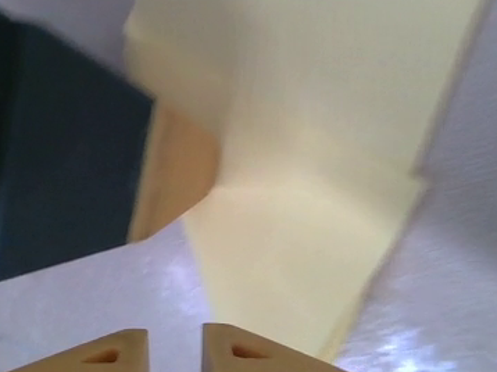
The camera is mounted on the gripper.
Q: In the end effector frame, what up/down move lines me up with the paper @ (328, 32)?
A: up: 3.7 centimeters
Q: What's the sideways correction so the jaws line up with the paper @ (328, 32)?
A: right: 3.9 centimeters
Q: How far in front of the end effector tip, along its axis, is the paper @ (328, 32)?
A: 7.3 centimeters
